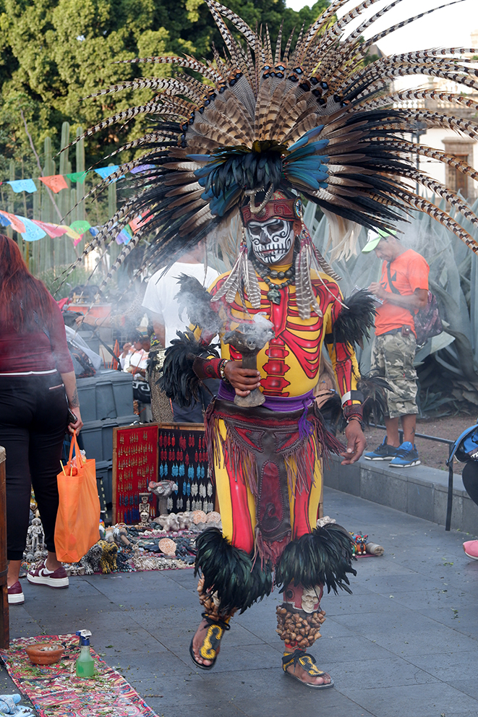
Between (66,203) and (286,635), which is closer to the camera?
(286,635)

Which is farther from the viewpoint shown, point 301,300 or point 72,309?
point 72,309

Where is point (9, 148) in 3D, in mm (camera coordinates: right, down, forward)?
(-6940, -6340, 27761)

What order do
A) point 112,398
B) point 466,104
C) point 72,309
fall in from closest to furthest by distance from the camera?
point 466,104 < point 112,398 < point 72,309

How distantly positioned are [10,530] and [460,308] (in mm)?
6350

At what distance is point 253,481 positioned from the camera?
3961 millimetres

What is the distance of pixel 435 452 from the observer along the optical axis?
28.2 ft

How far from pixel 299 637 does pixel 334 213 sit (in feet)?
6.30

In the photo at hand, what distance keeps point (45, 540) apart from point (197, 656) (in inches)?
60.8

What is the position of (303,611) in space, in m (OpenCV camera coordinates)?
(0.28, 1.09, 3.95)

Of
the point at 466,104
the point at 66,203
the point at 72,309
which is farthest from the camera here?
the point at 66,203

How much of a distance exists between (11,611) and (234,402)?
1.85 m

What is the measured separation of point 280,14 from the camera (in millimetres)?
29478

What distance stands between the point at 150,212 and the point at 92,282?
10446 millimetres

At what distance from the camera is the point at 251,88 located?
4.03 metres

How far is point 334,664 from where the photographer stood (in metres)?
4.14

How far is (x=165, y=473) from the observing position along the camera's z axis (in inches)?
271

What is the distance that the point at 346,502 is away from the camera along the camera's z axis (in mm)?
7657

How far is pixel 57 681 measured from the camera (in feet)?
12.6

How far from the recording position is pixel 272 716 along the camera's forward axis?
3.57 m

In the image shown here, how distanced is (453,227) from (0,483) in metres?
2.17

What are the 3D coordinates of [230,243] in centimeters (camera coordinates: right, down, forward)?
(-4, -56, 447)

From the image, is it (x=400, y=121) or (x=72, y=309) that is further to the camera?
(x=72, y=309)
